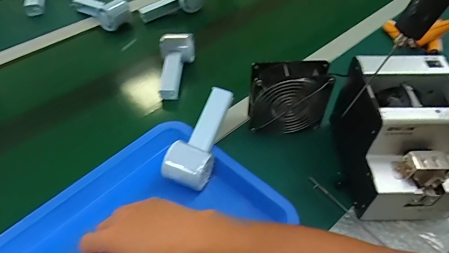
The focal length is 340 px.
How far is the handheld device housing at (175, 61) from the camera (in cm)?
64.9
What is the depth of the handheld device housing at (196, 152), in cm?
49.6
